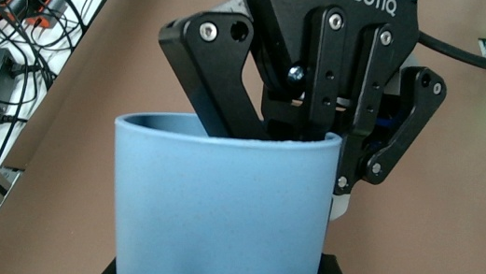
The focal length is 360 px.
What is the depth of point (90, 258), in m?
0.525
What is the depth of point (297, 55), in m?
0.137
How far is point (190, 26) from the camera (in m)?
0.118
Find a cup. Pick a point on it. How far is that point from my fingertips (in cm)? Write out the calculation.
Where the fingertips would meet: pixel (226, 266), depth ≈ 16.4 cm
Cup: pixel (218, 237), depth ≈ 10.0 cm
Ahead = object depth − fingertip depth = 10.0 − 16.4 = -6.4 cm
Right of the fingertips ≈ 0.2 cm
Down from the fingertips ≈ -3.2 cm
Distance = √(ahead² + right² + down²) = √((-6.4)² + 0.2² + (-3.2)²) = 7.2 cm
